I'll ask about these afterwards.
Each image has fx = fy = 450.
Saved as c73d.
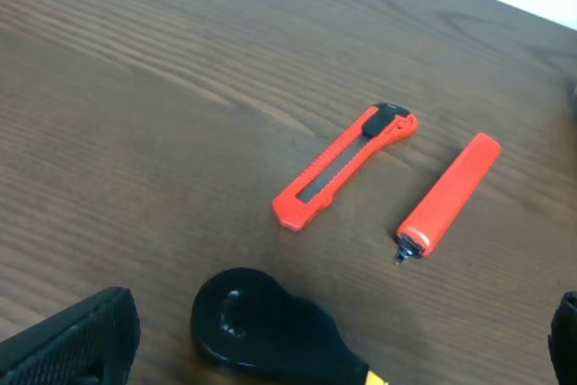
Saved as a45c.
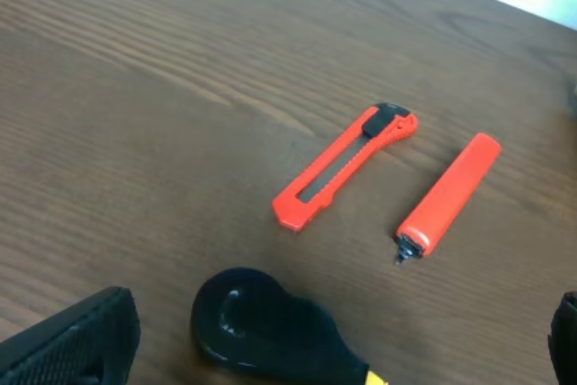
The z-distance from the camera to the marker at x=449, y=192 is 270 mm.
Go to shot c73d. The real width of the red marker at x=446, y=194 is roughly 21 mm.
